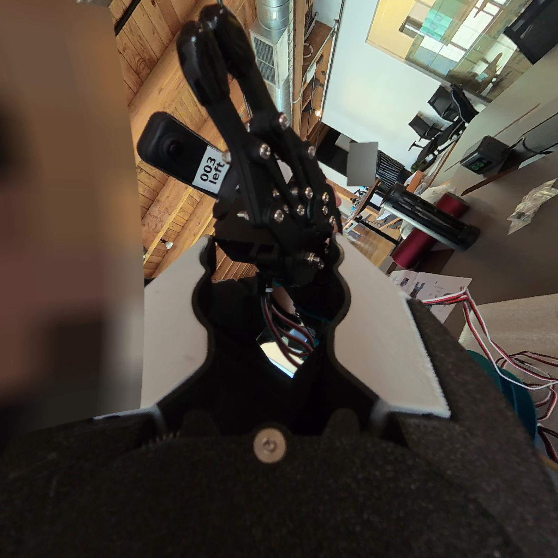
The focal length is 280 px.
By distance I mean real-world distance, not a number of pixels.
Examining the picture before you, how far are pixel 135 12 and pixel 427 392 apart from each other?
3108mm

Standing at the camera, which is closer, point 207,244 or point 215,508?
point 215,508

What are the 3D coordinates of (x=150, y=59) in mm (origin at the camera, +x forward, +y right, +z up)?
(2423, -1160, 1974)

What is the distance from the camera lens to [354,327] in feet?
0.269

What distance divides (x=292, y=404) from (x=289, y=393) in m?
0.025

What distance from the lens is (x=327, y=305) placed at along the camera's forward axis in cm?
16.7

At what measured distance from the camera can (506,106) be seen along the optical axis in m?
1.819

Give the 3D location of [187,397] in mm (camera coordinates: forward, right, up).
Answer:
(69, -22, -28)

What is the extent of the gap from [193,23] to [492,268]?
516mm

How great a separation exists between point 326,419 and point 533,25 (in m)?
2.899

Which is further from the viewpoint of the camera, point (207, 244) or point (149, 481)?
point (207, 244)

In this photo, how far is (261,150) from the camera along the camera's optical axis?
89 mm

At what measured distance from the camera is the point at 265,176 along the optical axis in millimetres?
98

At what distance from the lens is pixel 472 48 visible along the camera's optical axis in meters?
3.878

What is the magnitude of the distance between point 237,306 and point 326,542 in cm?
38.8

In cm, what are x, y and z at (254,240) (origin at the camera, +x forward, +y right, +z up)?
(12.9, -1.1, 1.8)

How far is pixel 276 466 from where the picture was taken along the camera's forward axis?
0.176ft

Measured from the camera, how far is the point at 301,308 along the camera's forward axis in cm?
20.7

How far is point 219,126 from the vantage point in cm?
8.6

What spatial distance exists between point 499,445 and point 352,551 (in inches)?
1.42
